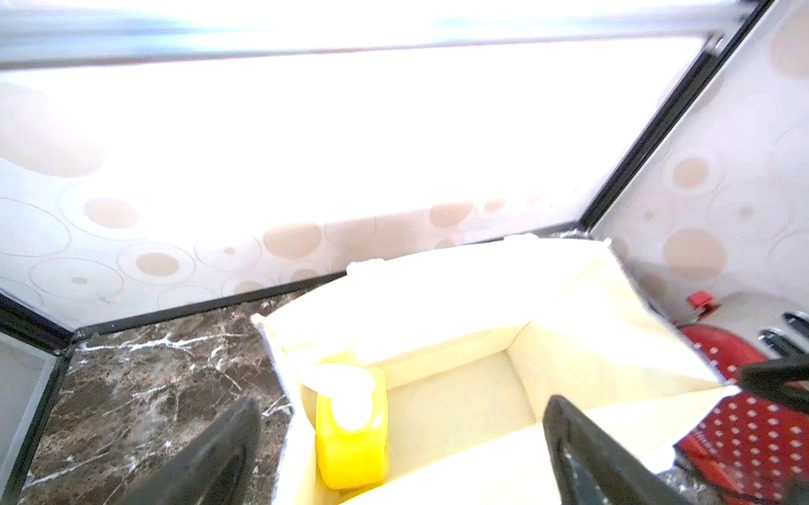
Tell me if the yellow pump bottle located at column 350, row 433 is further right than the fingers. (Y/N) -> N
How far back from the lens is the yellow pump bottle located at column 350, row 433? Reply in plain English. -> Around 249 mm.
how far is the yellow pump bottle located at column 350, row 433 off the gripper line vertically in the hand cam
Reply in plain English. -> Move 158 mm down.
